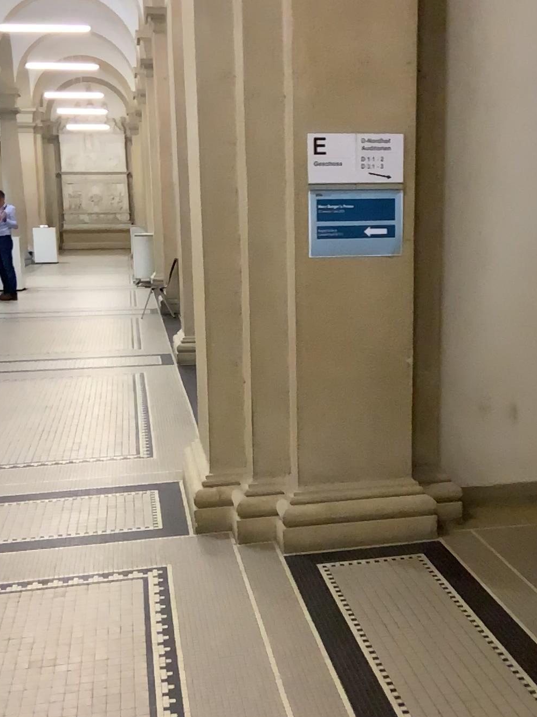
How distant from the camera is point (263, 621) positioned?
3173 millimetres

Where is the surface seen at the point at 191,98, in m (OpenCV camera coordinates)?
(-0.35, -1.17, 3.92)

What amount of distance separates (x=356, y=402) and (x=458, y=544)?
788 mm

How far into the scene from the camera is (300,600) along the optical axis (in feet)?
10.9

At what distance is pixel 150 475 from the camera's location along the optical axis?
191 inches

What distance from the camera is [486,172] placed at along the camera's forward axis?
4068 mm

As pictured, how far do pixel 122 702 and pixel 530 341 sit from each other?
261 cm

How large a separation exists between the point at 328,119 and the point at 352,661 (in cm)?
215

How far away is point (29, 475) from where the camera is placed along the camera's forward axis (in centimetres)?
488

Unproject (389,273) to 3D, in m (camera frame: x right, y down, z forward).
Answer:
(0.53, -0.37, 3.75)

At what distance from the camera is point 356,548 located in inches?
150

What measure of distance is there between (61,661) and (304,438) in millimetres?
1423

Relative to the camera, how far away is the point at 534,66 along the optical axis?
158 inches

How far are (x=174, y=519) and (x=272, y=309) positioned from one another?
3.75 ft

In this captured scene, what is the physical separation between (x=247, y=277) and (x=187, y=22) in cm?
116

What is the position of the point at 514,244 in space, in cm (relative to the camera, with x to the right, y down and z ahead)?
(120, -56, 415)

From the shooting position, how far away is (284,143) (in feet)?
12.3

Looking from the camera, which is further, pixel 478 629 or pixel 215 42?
pixel 215 42

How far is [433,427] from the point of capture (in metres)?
4.23
